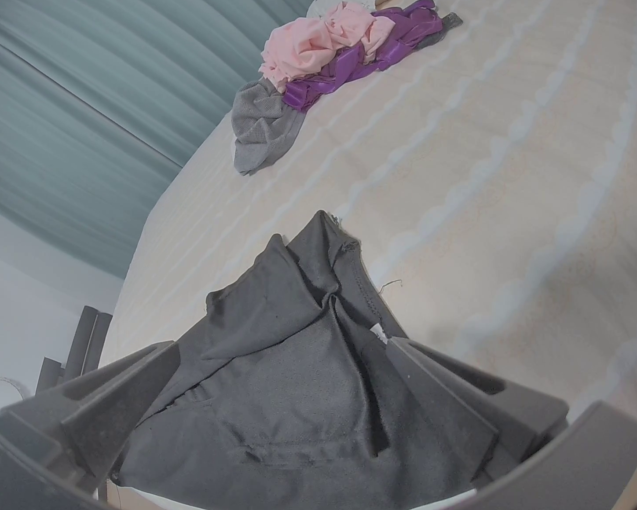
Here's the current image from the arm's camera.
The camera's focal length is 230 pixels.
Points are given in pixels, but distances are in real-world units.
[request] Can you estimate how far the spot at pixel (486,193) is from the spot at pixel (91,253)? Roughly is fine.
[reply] ~2.92 meters
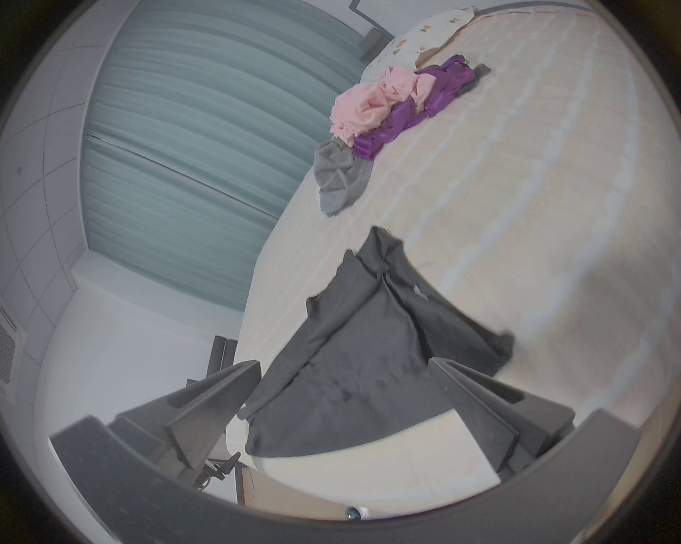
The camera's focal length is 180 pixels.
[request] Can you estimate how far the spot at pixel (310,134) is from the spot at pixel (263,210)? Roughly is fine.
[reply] ~0.80 meters
